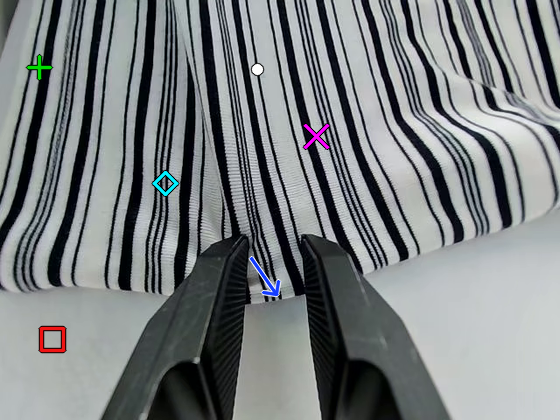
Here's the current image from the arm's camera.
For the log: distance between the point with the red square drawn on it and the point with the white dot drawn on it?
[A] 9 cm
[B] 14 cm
B
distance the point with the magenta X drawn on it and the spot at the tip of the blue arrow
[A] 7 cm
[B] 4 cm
A
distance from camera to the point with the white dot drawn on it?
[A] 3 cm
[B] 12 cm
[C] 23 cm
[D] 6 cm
B
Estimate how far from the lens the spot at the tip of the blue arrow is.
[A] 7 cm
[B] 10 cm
B
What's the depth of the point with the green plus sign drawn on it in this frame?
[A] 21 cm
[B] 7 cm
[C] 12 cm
C
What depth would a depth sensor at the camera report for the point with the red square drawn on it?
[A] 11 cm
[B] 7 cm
A
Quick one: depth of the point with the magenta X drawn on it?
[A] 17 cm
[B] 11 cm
B
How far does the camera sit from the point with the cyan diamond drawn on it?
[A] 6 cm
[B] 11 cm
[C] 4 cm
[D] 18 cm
B
